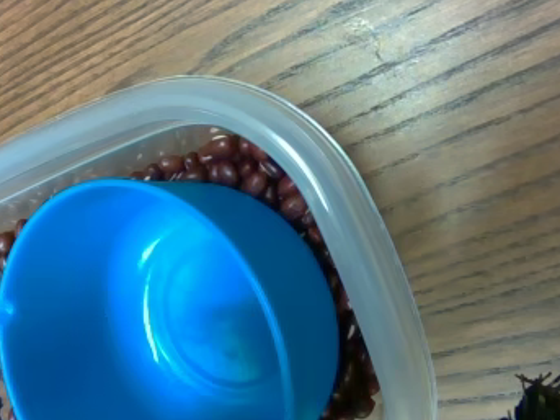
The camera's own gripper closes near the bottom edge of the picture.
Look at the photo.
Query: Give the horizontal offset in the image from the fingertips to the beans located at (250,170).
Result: Around 0.003 meters left.
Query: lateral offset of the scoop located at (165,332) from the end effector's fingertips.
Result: Probably 0.031 meters left.
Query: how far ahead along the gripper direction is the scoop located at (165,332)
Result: The scoop located at (165,332): 0.067 meters.
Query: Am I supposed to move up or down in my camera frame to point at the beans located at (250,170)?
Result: Should be up.
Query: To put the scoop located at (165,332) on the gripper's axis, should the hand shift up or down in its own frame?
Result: It's down in the gripper's frame.
